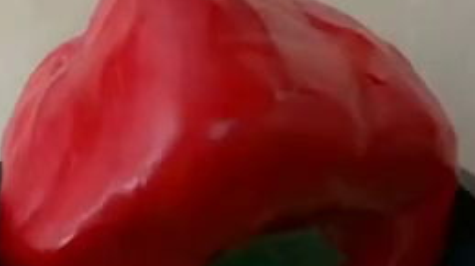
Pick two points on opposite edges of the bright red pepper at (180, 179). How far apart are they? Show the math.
Actual size ≈ 6.7 cm
Endpoints: (2, 179), (457, 179)
Size in the image = 457 - 2 = 455 px
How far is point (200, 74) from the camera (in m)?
0.074
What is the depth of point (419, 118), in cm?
8.3
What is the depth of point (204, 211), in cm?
7.1
